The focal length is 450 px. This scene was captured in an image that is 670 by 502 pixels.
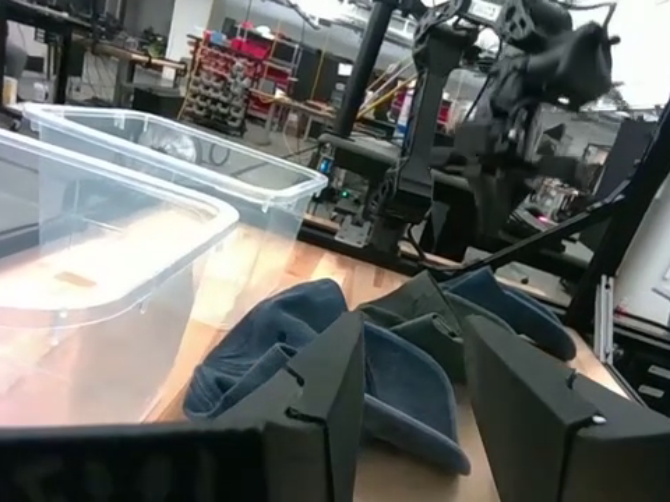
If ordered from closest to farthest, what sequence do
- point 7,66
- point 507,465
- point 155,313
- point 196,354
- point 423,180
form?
point 507,465, point 155,313, point 196,354, point 423,180, point 7,66

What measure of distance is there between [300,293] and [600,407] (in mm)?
350

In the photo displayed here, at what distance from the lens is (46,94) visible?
3.58m

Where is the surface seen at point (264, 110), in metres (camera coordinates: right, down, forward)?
(-0.632, -1.281, 4.219)

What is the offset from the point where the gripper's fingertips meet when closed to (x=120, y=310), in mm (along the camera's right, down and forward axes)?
(-105, 3, 79)

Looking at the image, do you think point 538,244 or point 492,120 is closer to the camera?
point 492,120

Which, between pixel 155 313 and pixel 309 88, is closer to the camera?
pixel 155 313

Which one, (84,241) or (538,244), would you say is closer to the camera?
(84,241)

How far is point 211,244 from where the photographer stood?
0.924 feet

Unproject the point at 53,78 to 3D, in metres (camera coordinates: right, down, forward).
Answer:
(-2.234, -1.378, 3.831)

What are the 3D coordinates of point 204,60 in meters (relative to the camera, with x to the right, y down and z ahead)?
(-1.153, -1.702, 4.167)

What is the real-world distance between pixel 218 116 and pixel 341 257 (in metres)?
3.74

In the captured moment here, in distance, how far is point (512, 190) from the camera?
1.664 ft

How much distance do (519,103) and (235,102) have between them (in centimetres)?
396.5

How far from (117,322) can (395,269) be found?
55.1 cm

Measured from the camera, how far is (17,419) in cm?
20.4

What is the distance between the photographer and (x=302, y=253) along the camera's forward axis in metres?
0.70

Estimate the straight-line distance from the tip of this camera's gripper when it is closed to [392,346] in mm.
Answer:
281

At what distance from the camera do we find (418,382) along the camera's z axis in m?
0.36

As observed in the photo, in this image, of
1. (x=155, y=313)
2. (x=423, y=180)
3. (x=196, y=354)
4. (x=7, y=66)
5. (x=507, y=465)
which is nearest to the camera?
(x=507, y=465)

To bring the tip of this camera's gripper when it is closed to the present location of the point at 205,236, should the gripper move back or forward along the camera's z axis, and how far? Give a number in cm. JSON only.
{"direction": "forward", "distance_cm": 17.0}

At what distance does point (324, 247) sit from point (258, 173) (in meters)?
0.20

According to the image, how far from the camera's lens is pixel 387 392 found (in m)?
0.36

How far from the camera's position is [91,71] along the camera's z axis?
13.554 ft

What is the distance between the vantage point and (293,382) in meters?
0.07

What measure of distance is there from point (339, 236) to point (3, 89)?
3.77 meters

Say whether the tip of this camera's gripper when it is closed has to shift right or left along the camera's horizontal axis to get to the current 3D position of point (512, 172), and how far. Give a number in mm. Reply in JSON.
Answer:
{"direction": "right", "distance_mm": 181}
